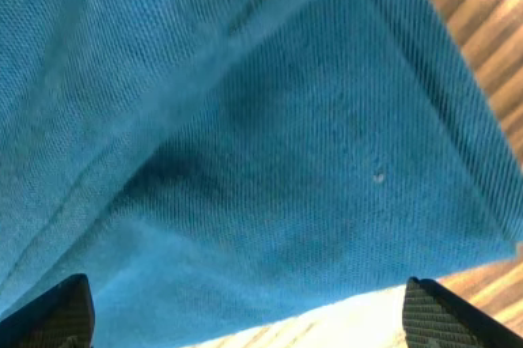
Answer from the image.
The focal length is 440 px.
Aligning the TCP with the blue cloth at pixel (158, 102) requires a shift to the left.
In the wrist camera frame, the gripper points at the blue cloth at pixel (158, 102) by going up.
From where the picture was taken, the blue cloth at pixel (158, 102) is about 12.4 cm away.
